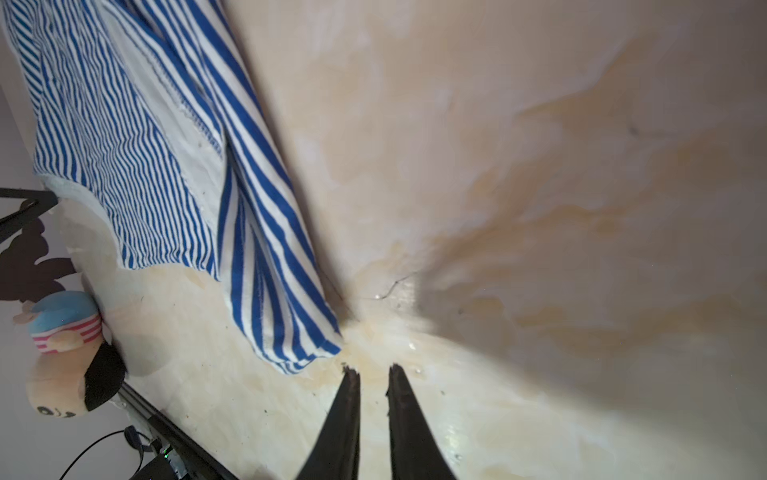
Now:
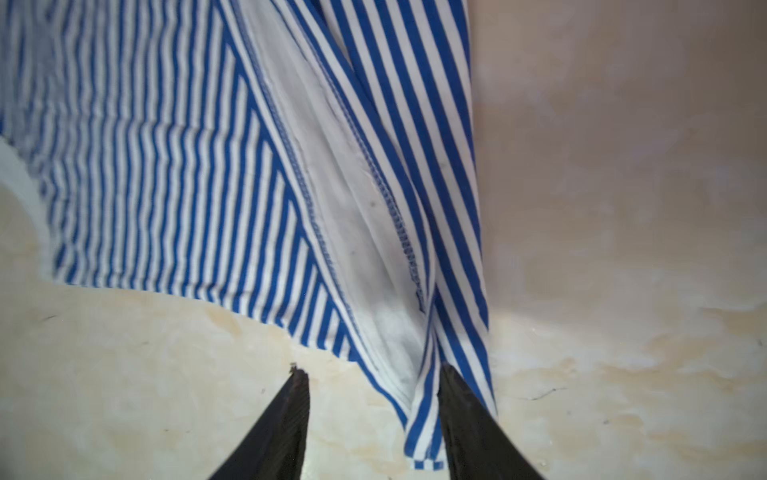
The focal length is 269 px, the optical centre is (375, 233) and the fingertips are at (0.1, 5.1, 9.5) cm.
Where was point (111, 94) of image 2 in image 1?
[103, 135]
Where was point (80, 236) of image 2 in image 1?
[127, 236]
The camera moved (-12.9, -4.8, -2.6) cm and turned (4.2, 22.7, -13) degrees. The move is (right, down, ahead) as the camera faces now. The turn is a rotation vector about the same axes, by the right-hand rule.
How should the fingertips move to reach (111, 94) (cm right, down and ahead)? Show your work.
Match in image 1: (103, 135)
Lens distortion: small
Without the rotation = (103, 135) rotated by (-4.2, -22.7, 13) degrees = (-189, -27)
Disparity in x = -189 - 111 = -300 px
Pixels from centre = -189 - 375 = -564 px
Depth = (focal length · move right - pixels from centre · move ahead) / disparity = (269 · (-12.9) - (-564) · (-2.6)) / (-300) = (-3470.1 - 1466.4) / (-300) = -4936.5 / (-300) = 16.5 cm
Right of the camera ≈ -16.2 cm
Down from the camera ≈ -7.9 cm
Offset = (right, down, depth) - fingertips = (-16.2, -7.9, 16.5) - (0.1, 5.1, 9.5) = (-16.3, -13.0, 7.0) cm
Would closing now pinch that exact spot? no
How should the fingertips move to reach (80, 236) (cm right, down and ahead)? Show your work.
Match in image 1: (127, 236)
Lens distortion: small
Without the rotation = (127, 236) rotated by (-4.2, -22.7, 13) degrees = (-197, 150)
Disparity in x = -197 - 80 = -277 px
Pixels from centre = -197 - 375 = -572 px
Depth = (focal length · move right - pixels from centre · move ahead) / disparity = (269 · (-12.9) - (-572) · (-2.6)) / (-277) = (-3470.1 - 1487.2) / (-277) = -4957.3 / (-277) = 17.9 cm
Right of the camera = (x - centre x) · depth / focal length = (80 - 375) · 17.9 / 269 = -19.6 cm
Down from the camera = (y - centre y) · depth / focal length = (236 - 233) · 17.9 / 269 = 0.2 cm
Offset = (right, down, depth) - fingertips = (-19.6, 0.2, 17.9) - (0.1, 5.1, 9.5) = (-19.7, -4.9, 8.4) cm
Would closing now pinch that exact spot? no
